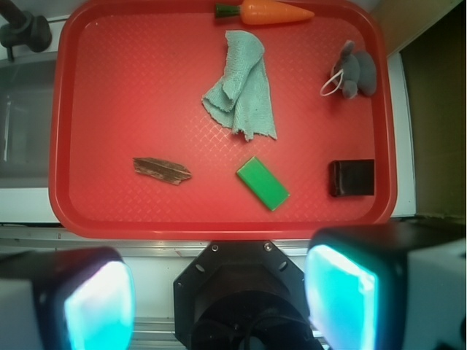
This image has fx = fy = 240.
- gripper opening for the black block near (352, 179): 2 in
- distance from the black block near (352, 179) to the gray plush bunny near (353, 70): 5 in
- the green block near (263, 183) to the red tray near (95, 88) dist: 10 in
